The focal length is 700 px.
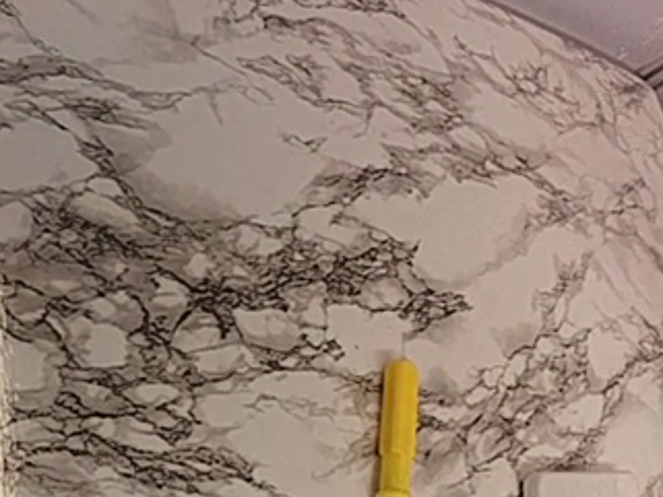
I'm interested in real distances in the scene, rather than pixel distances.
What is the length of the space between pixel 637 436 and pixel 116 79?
0.49 metres

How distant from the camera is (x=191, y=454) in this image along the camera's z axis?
304 millimetres

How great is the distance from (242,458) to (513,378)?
0.729 ft

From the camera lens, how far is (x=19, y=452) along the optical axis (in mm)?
257

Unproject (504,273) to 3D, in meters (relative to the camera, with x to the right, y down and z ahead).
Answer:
(0.128, 0.018, 0.504)

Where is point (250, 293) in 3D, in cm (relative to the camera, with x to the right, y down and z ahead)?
(-4.2, 2.4, 36.0)

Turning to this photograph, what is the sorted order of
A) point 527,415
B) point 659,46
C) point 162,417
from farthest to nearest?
1. point 659,46
2. point 527,415
3. point 162,417

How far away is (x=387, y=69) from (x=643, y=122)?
47.6 centimetres

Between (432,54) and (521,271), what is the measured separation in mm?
191

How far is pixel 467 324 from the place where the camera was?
0.46 m

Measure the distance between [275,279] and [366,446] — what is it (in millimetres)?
103

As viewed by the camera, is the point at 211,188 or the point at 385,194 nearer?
the point at 211,188

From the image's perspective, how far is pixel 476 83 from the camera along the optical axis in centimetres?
59.1

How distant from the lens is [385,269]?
0.43 metres

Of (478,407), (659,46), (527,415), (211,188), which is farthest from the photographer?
(659,46)

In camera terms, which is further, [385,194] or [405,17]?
[405,17]

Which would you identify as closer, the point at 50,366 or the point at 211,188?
the point at 50,366

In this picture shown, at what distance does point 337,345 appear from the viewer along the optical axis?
38.2 centimetres

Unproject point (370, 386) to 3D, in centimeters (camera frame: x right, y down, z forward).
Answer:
(2.3, 7.7, 38.5)

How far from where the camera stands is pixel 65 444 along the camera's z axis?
27.0 cm

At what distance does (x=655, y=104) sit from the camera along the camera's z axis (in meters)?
0.89

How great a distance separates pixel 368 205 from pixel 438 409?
0.13m

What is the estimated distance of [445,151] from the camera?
516 millimetres
